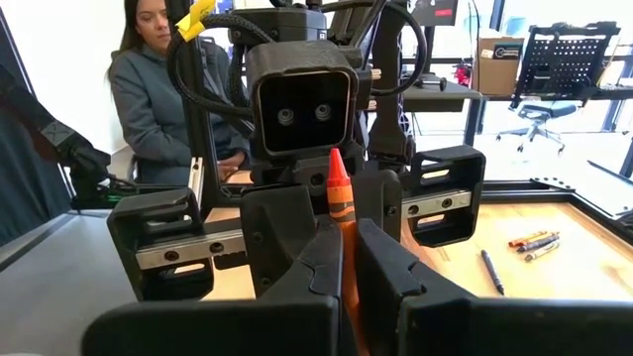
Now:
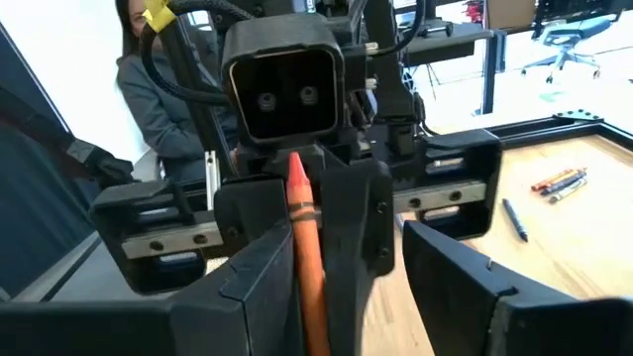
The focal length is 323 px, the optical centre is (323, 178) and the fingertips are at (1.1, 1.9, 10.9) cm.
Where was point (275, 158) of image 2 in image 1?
[294, 168]
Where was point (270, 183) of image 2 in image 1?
[296, 190]
